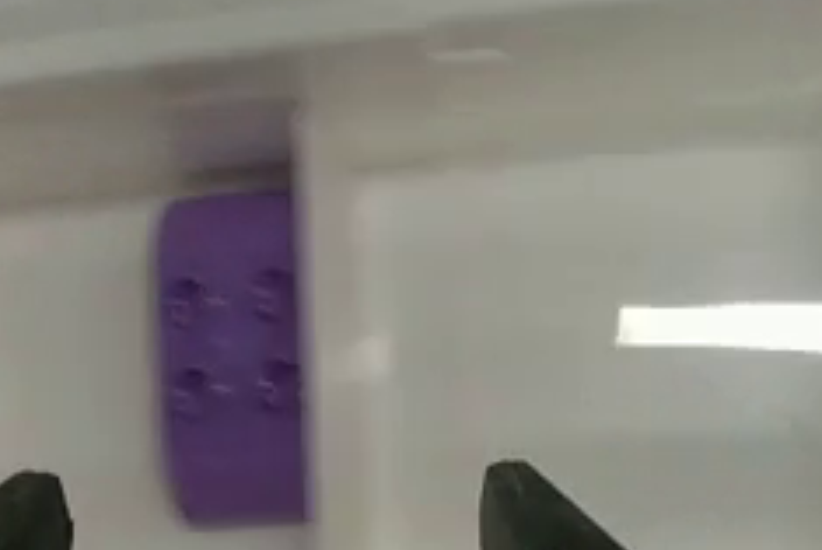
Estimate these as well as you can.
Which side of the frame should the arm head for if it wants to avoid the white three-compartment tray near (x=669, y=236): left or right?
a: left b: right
a
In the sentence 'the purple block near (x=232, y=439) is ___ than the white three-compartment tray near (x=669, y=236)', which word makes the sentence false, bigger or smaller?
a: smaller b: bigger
b
